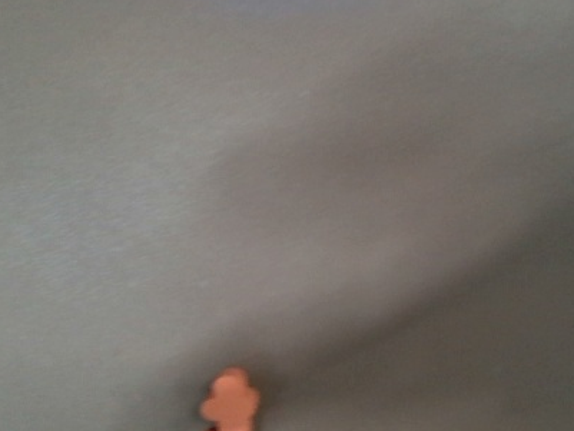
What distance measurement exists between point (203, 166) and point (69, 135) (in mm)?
44

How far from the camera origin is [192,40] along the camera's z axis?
0.18 m

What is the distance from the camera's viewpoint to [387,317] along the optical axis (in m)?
0.18

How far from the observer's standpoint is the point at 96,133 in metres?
0.18

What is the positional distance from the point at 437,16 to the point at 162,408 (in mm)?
155

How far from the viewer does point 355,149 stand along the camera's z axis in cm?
17.4

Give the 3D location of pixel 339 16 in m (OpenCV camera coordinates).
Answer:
(0.016, -0.060, 0.171)

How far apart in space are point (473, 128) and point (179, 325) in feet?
0.37

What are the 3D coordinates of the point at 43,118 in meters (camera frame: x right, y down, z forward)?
(-0.076, -0.030, 0.183)

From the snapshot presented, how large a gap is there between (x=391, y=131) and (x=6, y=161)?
0.12 metres

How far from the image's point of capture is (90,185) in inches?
7.20

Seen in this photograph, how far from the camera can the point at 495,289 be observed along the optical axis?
0.571 ft

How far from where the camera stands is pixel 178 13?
6.92 inches

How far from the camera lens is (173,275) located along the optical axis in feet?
0.60

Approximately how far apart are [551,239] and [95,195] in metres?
0.15

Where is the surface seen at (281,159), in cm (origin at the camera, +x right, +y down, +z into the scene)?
(-0.1, -1.7, 17.7)

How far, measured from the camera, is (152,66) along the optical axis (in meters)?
0.18

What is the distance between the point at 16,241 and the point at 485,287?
153 mm
